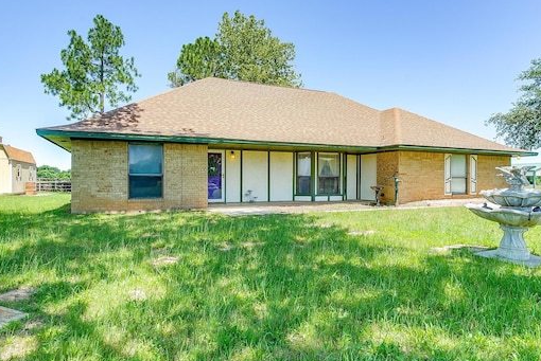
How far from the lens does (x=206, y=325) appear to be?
8.92 ft

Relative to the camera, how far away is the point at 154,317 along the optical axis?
2854 millimetres

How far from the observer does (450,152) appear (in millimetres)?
15285

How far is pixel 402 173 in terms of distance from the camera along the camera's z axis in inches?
558

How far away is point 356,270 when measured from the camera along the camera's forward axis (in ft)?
14.3

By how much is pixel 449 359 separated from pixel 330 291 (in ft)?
4.63

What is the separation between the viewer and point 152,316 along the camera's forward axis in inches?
113

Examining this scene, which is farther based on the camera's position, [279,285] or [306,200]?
[306,200]

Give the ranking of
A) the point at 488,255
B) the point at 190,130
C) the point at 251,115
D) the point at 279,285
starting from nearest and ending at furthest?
the point at 279,285 < the point at 488,255 < the point at 190,130 < the point at 251,115

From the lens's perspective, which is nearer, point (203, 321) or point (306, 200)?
point (203, 321)

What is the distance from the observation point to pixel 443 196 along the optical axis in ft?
49.7

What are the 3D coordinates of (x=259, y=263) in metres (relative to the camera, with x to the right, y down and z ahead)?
(-0.16, 1.16, 4.66)

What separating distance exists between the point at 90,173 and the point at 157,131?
2489mm

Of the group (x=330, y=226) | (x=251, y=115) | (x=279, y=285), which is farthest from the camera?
(x=251, y=115)

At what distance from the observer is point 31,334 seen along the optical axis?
8.29 feet

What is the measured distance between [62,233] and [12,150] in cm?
2679

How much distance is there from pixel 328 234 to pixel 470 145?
11.9m

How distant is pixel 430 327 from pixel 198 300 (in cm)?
208

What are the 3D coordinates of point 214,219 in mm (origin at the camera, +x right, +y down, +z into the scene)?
(-1524, 1070, 9017)

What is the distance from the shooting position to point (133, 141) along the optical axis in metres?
10.9

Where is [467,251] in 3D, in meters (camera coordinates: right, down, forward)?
(3.17, 1.15, 5.49)

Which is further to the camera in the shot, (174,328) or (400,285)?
(400,285)

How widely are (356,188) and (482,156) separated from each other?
6.03 m
